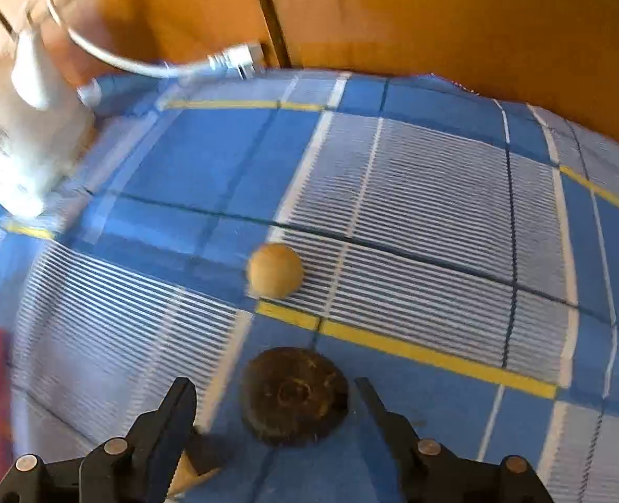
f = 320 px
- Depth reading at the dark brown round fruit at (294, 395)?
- About 0.115 metres from the camera.
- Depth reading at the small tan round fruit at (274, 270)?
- About 0.146 metres from the camera.
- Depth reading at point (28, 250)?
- About 0.208 metres from the camera.
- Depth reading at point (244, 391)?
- About 0.121 metres from the camera.
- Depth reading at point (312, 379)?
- About 0.118 metres from the camera.
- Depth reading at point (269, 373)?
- About 0.121 metres from the camera.
